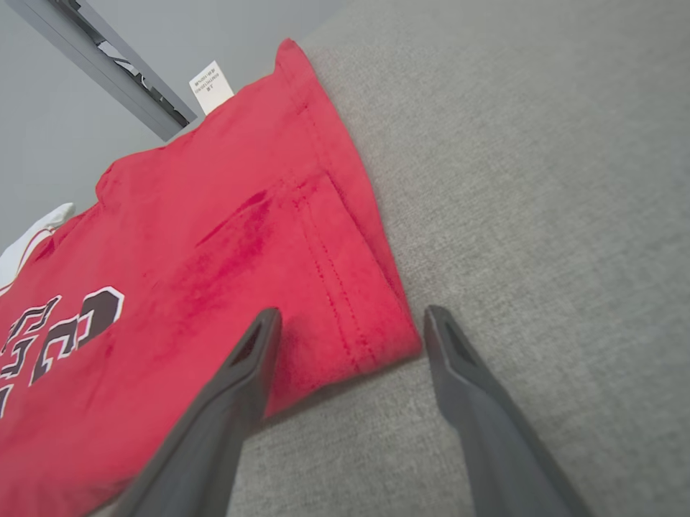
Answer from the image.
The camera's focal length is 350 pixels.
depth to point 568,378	76 millimetres.
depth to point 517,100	125 millimetres.
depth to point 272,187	155 millimetres.
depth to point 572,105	113 millimetres.
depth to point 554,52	129 millimetres.
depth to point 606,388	72 millimetres.
